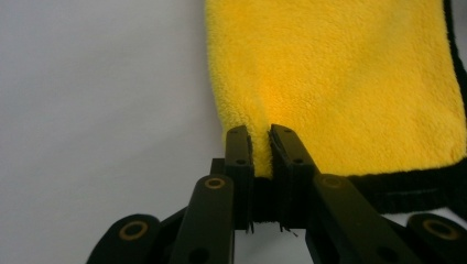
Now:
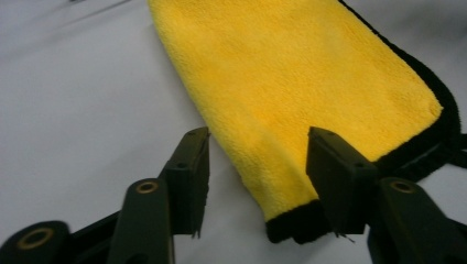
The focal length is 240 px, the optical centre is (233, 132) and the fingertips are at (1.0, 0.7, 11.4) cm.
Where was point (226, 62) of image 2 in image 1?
[261, 1]
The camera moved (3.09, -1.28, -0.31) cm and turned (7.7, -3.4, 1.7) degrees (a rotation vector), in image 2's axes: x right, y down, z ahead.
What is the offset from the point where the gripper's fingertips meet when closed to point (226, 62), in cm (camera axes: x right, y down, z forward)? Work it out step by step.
In image 1: (261, 1)
Lens distortion: small
Corrected for the turn = (261, 1) rotated by (-7.7, 3.4, -1.7) degrees = (270, 38)
Parallax in x = 270 − 226 = 44 px
Pixels from centre = 270 − 233 = 37 px
Depth = (focal length × move right − pixels from centre × move ahead) / parallax = (240 × 3.09 − 37 × (-0.31)) / 44 = (741.6 − (-11.47)) / 44 = 753.07 / 44 = 17.1 cm
Right of the camera = (x − centre x) × depth / focal length = (226 − 233) × 17.1 / 240 = -0.5 cm
Down from the camera = (y − centre y) × depth / focal length = (62 − 132) × 17.1 / 240 = -5.0 cm
From the fingertips = (right, down, depth) − fingertips = (-0.5, -5.0, 17.1) − (1.0, 0.7, 11.4) = (-1.5, -5.7, 5.7) cm
Would closing now pinch that exact spot? no
